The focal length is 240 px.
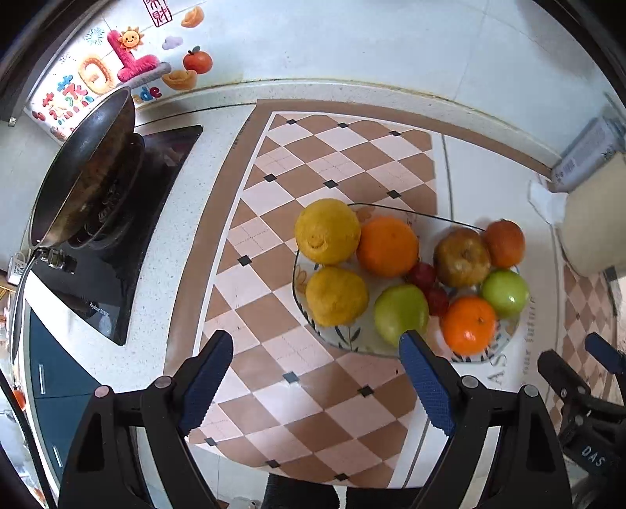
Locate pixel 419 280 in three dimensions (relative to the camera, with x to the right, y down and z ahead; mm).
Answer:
(105, 14, 225)

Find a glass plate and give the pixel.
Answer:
(344, 341)

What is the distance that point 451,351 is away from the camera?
8.36 inches

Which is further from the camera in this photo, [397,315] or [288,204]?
[288,204]

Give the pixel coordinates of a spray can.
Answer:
(587, 153)

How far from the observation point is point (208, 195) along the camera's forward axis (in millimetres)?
309

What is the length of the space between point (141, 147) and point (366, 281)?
1.337 ft

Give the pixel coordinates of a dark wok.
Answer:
(82, 176)

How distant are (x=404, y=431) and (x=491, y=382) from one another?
127 mm

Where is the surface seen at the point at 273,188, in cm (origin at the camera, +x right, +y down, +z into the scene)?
(-5.5, -10.3, 30.2)

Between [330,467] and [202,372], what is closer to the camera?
[202,372]

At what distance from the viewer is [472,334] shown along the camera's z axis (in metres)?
0.184

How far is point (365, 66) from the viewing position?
10.56 inches

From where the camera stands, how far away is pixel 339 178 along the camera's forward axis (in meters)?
0.298

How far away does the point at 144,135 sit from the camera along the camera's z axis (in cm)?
38.1

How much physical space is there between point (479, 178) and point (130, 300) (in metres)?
0.555

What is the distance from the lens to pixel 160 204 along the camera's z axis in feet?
1.023

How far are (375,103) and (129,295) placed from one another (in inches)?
19.41

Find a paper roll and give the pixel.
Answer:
(591, 219)

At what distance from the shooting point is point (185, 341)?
257mm

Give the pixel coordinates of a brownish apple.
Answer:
(462, 253)

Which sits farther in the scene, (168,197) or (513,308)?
(168,197)
